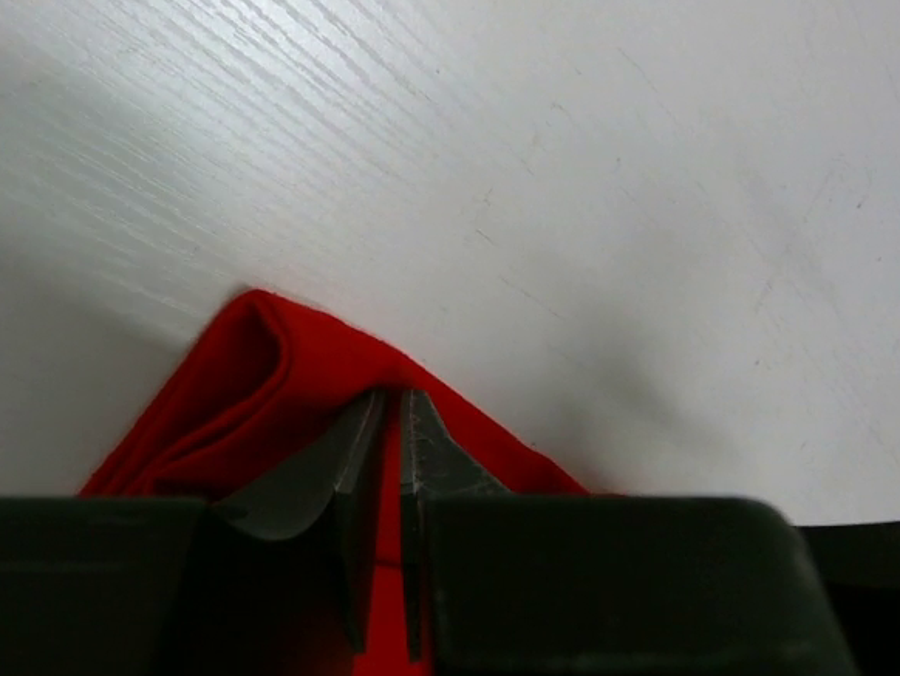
L/R of the red cloth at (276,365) w.r.t. gripper: Left
